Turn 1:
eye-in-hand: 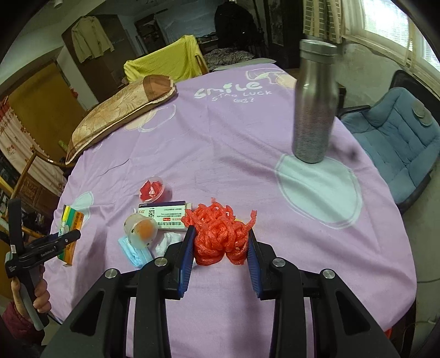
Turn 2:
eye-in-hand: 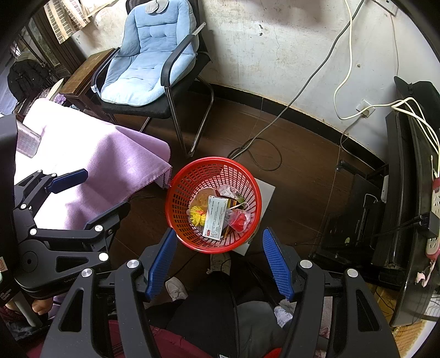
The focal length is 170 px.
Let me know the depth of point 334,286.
6.1 cm.
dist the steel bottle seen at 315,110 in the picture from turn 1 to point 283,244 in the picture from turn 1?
It's about 19.7 cm.
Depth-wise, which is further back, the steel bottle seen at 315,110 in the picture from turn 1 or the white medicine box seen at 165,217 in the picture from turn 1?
The white medicine box, I'd say.
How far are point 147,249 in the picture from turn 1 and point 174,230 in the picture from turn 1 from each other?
About 5.7 cm.
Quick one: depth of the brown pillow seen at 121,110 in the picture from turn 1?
I'd say 53.6 cm.
